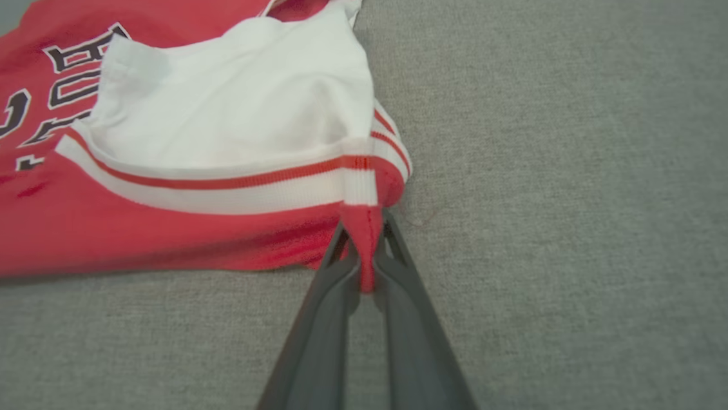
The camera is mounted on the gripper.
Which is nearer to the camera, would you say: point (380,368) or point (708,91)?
point (380,368)
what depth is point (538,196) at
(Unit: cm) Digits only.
12.4
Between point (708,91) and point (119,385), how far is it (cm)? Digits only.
27.3
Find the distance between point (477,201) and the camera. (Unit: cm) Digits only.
12.5
